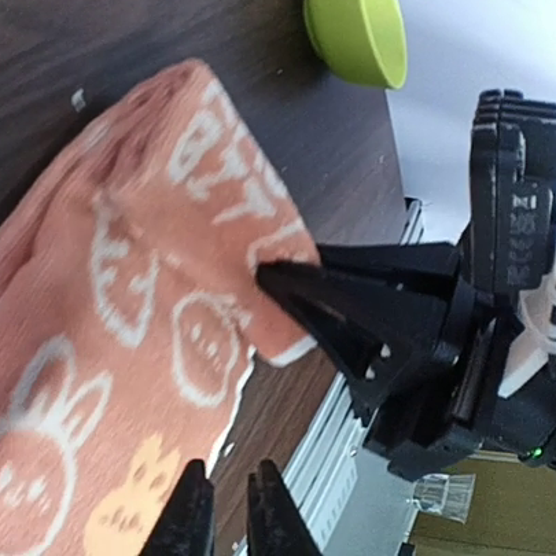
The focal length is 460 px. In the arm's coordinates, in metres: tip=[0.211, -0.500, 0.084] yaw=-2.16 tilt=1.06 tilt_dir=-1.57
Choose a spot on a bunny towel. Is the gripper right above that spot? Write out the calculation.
Bunny towel: pixel (80, 367)
Where the gripper would land: (75, 426)
Offset right in the picture ≈ 0.002 m
Offset up in the picture ≈ 0.019 m
Picture right, in the arm's axes = (cos(yaw), sin(yaw)) = (cos(-2.16), sin(-2.16)) = (-0.556, -0.831)
Picture up, in the arm's axes = (-sin(yaw), cos(yaw)) = (0.831, -0.556)
Move = offset right × picture right + offset up × picture up = 0.002 × (-0.556, -0.831) + 0.019 × (0.831, -0.556) = (0.015, -0.012) m
Goal = tip + move = (0.211, -0.500) + (0.015, -0.012) = (0.226, -0.512) m
Length of the move = √(0.015² + (-0.012)²) = 0.019 m
Lined up (within 0.02 m)? 0.019 < 0.02, so yes
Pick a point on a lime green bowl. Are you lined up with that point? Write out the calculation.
Lime green bowl: pixel (354, 24)
Where the gripper would land: (75, 426)
Offset right in the picture ≈ 0.166 m
Offset up in the picture ≈ 0.199 m
Picture right, in the arm's axes = (cos(yaw), sin(yaw)) = (cos(-2.16), sin(-2.16)) = (-0.556, -0.831)
Picture up, in the arm's axes = (-sin(yaw), cos(yaw)) = (0.831, -0.556)
Move = offset right × picture right + offset up × picture up = 0.166 × (-0.556, -0.831) + 0.199 × (0.831, -0.556) = (0.073, -0.249) m
Goal = tip + move = (0.211, -0.500) + (0.073, -0.249) = (0.284, -0.749) m
Length of the move = √(0.073² + (-0.249)²) = 0.259 m
Lined up (within 0.02 m)? 0.259 ≥ 0.02, so no
